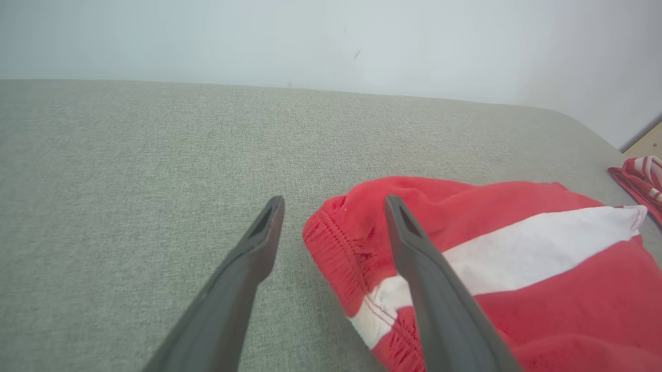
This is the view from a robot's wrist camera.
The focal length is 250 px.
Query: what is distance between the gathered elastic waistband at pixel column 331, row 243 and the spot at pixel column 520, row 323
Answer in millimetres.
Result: 114
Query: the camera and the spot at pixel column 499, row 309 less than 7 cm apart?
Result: No
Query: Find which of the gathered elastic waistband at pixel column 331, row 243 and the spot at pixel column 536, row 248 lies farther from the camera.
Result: spot at pixel column 536, row 248
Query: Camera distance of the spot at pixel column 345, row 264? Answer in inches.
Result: 4.3
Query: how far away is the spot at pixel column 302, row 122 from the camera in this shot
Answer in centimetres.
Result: 26.5
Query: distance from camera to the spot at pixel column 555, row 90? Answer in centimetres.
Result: 63.1
